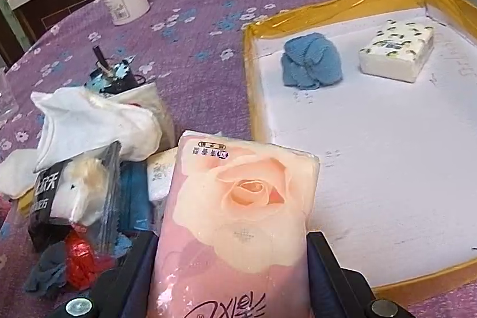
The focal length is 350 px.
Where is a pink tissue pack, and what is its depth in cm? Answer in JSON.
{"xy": [231, 285], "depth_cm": 10.1}
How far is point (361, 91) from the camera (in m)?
0.289
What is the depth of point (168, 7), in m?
0.665
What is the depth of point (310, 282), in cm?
10.4
